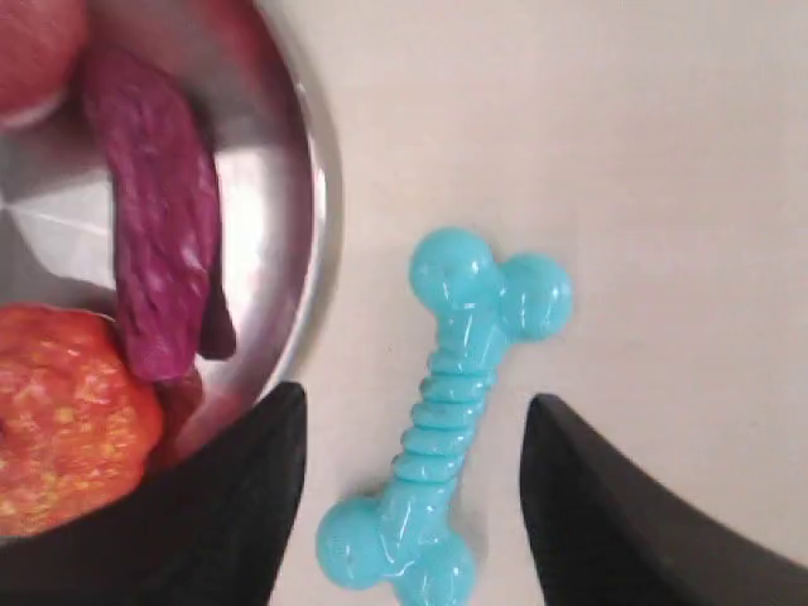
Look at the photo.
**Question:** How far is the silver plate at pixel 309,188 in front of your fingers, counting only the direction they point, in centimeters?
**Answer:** Still 14.1 cm.

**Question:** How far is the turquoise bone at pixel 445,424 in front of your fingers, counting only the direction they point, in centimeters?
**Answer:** Still 9.2 cm.

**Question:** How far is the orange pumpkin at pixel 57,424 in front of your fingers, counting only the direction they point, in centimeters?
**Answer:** Still 7.4 cm.

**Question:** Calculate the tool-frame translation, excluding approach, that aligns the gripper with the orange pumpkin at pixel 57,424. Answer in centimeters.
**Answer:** Go 11.2 cm left and 4.2 cm down.

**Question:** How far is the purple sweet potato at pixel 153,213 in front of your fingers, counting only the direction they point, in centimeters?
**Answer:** Still 11.2 cm.

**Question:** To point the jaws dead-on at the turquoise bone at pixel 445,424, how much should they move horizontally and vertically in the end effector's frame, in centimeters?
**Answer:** It's 1.5 cm right and 5.6 cm down.

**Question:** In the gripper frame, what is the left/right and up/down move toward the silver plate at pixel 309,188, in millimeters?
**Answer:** The gripper should go 36 mm left and 21 mm up.

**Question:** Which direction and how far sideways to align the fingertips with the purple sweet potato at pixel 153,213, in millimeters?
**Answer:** 87 mm left, roughly.

